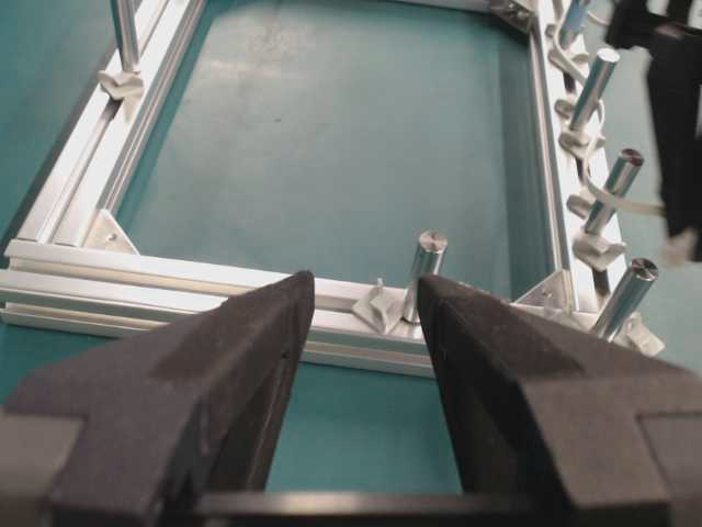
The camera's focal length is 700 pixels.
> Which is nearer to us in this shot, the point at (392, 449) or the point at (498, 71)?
The point at (392, 449).
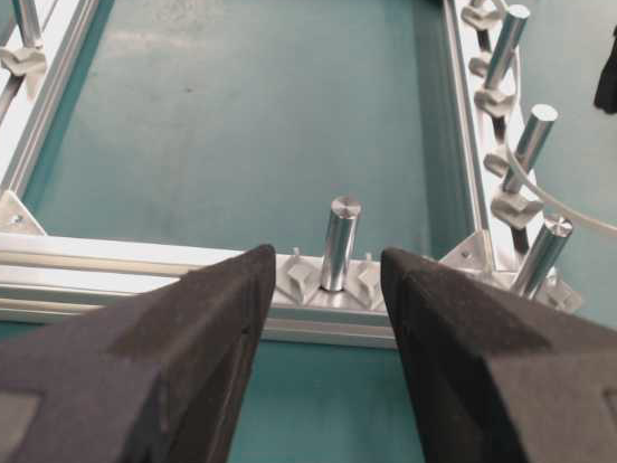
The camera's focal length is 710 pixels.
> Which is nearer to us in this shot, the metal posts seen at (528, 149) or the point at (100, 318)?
The point at (100, 318).
